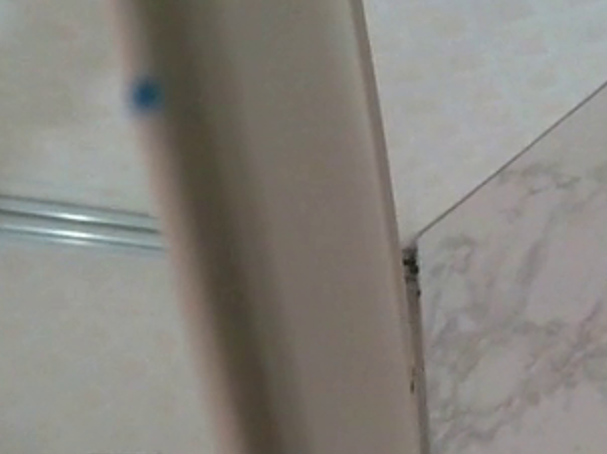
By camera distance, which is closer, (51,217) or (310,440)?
(310,440)

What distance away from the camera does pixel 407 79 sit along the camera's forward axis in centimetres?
62.6

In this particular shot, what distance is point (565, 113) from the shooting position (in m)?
0.668

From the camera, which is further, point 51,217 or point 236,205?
point 51,217

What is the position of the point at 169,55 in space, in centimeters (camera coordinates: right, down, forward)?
(-0.7, -0.9, 4.3)

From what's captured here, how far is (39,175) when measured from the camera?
77.2cm

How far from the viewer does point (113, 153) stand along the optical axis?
0.732 metres

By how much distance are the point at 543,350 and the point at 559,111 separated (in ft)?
0.670

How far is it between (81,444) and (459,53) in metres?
0.508

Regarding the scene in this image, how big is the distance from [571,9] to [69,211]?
0.528m

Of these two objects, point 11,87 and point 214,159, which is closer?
point 214,159

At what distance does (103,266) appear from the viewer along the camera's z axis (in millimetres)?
856

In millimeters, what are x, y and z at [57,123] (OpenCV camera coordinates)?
(-197, -81, 684)

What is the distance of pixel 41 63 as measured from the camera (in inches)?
23.91

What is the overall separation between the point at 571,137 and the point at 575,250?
0.323 ft

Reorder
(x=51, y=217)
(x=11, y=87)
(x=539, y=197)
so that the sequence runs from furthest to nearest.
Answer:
1. (x=51, y=217)
2. (x=539, y=197)
3. (x=11, y=87)

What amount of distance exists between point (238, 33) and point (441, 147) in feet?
2.270

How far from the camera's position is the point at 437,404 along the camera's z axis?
0.817m

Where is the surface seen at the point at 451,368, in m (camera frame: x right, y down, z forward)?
(0.153, 0.147, 0.800)

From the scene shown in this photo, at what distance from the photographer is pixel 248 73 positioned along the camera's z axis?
0.152 feet

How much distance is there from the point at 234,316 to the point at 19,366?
801 millimetres

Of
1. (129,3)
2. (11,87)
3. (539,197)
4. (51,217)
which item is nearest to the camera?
(129,3)

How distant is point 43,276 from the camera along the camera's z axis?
2.725ft
